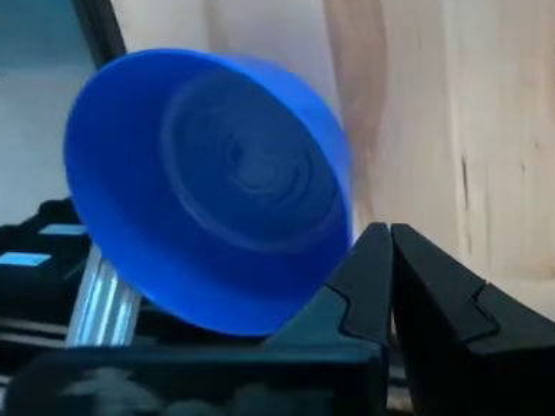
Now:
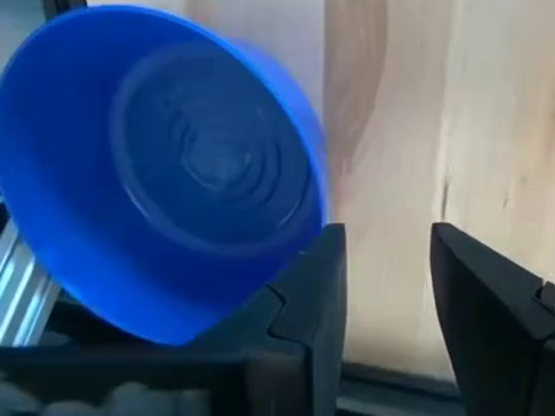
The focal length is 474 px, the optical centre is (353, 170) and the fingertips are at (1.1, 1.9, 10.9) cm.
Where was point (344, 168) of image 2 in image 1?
[369, 158]
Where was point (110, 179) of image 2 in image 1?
[169, 197]
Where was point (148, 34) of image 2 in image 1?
[176, 69]
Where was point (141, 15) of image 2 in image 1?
[168, 54]
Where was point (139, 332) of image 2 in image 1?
[208, 325]
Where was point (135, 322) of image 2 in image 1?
[204, 316]
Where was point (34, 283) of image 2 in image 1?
[120, 293]
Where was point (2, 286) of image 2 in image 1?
[95, 298]
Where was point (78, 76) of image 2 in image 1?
[128, 113]
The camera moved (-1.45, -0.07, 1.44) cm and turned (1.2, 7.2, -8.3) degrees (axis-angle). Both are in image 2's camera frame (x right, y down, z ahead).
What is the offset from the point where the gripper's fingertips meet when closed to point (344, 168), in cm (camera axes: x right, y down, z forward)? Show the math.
In image 1: (369, 158)
Lens distortion: small
With the camera's turn undone = (369, 158) rotated by (-1.2, -7.2, 8.3) degrees = (310, 166)
Shift in x = 310 − 344 = -34 px
Pixels from centre = 310 − 353 = -43 px
Depth = (focal length × move right − pixels from centre × move ahead) ÷ shift = (474 × (-1.45) − (-43) × 1.44) ÷ (-34) = (-687.3 − (-61.92)) ÷ (-34) = -625.38 ÷ (-34) = 18.4 cm
Right of the camera = (x − centre x) × depth ÷ focal length = (344 − 353) × 18.4 ÷ 474 = -0.3 cm
Down from the camera = (y − centre y) × depth ÷ focal length = (168 − 170) × 18.4 ÷ 474 = -0.1 cm
From the fingertips = (right, down, depth) − fingertips = (-0.3, -0.1, 18.4) − (1.1, 1.9, 10.9) = (-1.4, -2.0, 7.5) cm
Is that point where the fingertips would close? no
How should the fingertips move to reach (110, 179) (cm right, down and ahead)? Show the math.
In image 1: (169, 197)
Lens distortion: small
With the camera's turn undone = (169, 197) rotated by (-1.2, -7.2, 8.3) degrees = (94, 176)
Shift in x = 94 − 110 = -16 px
Pixels from centre = 94 − 353 = -259 px
Depth = (focal length × move right − pixels from centre × move ahead) ÷ shift = (474 × (-1.45) − (-259) × 1.44) ÷ (-16) = (-687.3 − (-372.96)) ÷ (-16) = -314.34 ÷ (-16) = 19.6 cm
Right of the camera = (x − centre x) × depth ÷ focal length = (110 − 353) × 19.6 ÷ 474 = -10.0 cm
Down from the camera = (y − centre y) × depth ÷ focal length = (179 − 170) × 19.6 ÷ 474 = 0.4 cm
From the fingertips = (right, down, depth) − fingertips = (-10.0, 0.4, 19.6) − (1.1, 1.9, 10.9) = (-11.1, -1.5, 8.7) cm
Is that point where the fingertips would close? no
